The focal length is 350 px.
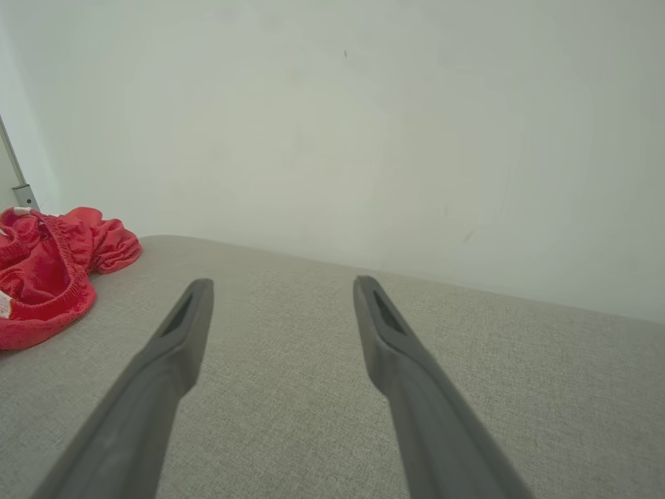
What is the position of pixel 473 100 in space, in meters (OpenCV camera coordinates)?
(0.175, -0.188, 0.460)

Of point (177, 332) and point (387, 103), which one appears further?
point (387, 103)

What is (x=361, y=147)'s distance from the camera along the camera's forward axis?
541 millimetres

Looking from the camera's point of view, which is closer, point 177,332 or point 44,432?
point 177,332

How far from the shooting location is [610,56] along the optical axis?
1.284ft

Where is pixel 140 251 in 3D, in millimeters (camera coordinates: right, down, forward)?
(-286, 4, 491)

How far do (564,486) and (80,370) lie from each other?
34.0 cm

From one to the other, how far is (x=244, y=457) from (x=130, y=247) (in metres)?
0.372

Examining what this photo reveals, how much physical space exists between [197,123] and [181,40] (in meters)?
0.144

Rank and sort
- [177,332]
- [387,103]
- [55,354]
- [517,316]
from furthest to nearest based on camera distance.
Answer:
[387,103], [517,316], [55,354], [177,332]

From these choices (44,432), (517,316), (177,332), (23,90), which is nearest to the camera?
(177,332)

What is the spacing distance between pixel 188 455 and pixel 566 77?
1.702 feet

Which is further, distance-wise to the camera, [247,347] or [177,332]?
[247,347]

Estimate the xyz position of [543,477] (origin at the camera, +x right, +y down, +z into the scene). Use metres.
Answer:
(0.114, 0.124, 0.198)

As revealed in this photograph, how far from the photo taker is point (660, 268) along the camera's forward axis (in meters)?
0.448

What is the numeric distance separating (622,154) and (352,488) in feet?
1.503

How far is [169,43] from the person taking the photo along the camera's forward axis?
0.607 metres

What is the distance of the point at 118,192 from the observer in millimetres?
830

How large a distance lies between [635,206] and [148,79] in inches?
31.72

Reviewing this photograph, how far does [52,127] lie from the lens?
0.844m

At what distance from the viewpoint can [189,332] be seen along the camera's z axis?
0.084 meters

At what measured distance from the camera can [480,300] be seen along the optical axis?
0.377 meters

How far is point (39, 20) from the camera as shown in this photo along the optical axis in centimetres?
71.6
